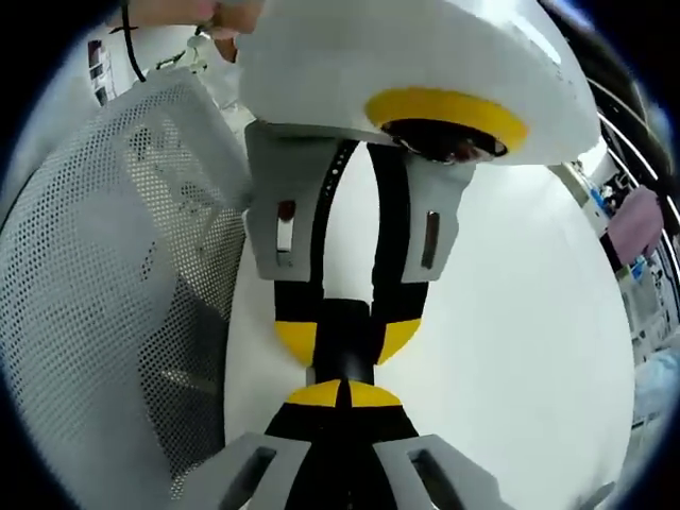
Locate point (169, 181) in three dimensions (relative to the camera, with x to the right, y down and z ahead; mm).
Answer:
(-138, -73, 130)

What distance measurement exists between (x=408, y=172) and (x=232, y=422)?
17.9 cm

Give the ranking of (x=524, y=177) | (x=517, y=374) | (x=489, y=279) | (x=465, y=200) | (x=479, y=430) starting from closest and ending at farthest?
(x=479, y=430), (x=517, y=374), (x=489, y=279), (x=465, y=200), (x=524, y=177)

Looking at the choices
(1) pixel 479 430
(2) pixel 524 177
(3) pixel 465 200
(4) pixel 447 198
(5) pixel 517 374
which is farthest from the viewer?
(2) pixel 524 177

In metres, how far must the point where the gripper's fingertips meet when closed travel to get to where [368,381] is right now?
0.019

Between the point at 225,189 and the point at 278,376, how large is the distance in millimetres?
176

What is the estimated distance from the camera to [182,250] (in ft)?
0.476

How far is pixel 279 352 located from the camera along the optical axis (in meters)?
0.145

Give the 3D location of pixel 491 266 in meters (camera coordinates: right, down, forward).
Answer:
(0.172, -0.006, 0.216)

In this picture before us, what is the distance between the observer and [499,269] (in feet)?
0.710

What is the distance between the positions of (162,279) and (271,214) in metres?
0.111

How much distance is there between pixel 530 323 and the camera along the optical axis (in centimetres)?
18.6

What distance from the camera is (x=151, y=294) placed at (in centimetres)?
11.4

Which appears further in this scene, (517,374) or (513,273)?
(513,273)

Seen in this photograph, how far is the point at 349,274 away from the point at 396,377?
0.296 feet

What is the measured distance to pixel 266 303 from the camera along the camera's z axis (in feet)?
0.529

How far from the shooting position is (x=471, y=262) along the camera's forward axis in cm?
21.2

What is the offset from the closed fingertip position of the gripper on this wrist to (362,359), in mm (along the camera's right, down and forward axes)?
(3, 3, 13)

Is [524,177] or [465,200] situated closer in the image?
[465,200]

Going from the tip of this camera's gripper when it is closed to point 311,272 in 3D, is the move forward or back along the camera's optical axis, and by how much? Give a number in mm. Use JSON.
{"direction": "back", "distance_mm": 22}

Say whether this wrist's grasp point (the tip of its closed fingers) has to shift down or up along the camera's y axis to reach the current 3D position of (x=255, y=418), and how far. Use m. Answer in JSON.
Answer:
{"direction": "down", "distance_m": 0.043}

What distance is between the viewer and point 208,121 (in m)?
0.146

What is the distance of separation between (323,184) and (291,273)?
4.3 centimetres

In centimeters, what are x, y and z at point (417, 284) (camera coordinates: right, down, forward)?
(3.9, 0.7, 11.1)

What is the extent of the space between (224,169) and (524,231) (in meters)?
0.420

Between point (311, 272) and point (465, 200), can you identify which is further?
point (465, 200)

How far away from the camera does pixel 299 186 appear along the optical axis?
0.272 ft
